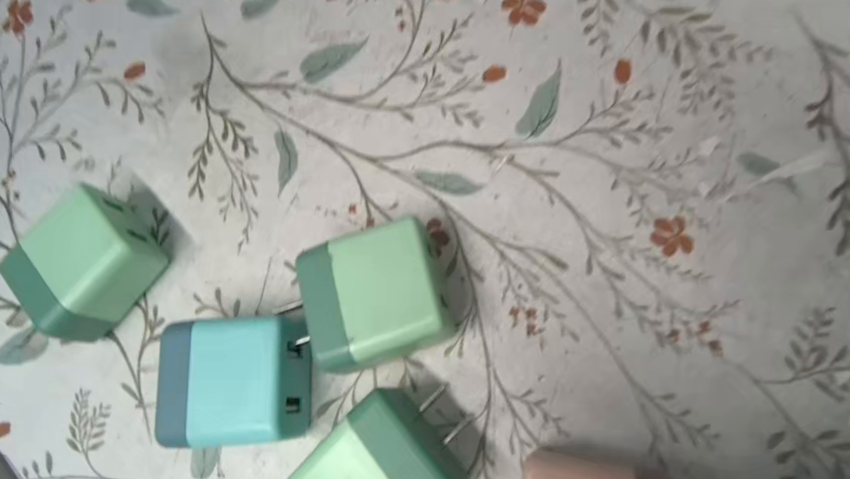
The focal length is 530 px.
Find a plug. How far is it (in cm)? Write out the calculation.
Pixel: (374, 293)
Opposite edges: (304, 316), (441, 277)
Apparent span = √((441 - 304)² + (316 - 277)²) = 142 px
Actual span ≈ 4.8 cm
Distance from the camera = focal length × actual span / apparent span = 530 × 4.8 / 142 = 17.9 cm
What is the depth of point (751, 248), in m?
0.179
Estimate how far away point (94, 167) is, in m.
0.237
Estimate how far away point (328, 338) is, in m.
0.173
